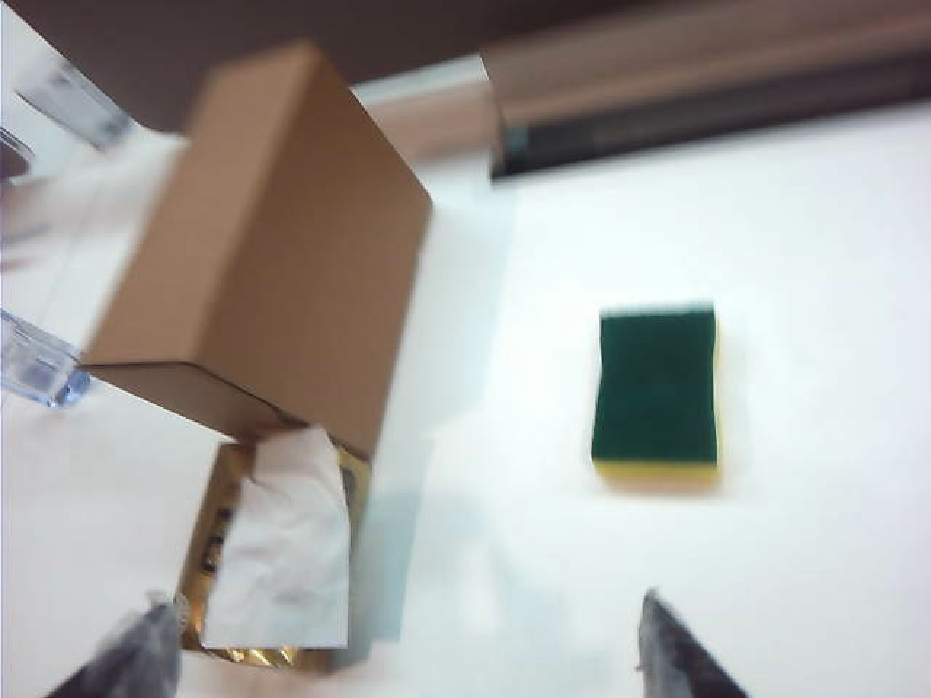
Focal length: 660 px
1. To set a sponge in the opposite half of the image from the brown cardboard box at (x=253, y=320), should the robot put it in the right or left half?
right
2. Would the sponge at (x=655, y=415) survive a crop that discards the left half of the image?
yes
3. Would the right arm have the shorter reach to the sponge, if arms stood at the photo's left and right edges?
yes
